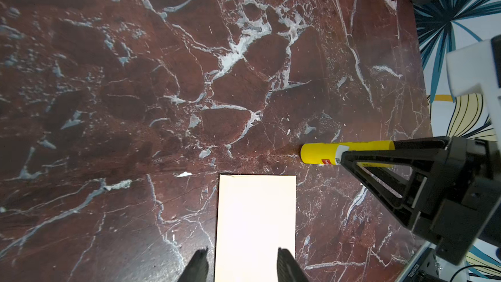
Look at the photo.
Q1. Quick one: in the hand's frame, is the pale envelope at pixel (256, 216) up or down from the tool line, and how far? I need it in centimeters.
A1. 7.7 centimeters down

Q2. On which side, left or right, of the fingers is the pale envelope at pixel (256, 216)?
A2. right

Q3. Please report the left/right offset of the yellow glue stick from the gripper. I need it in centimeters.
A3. 9.5 centimeters right

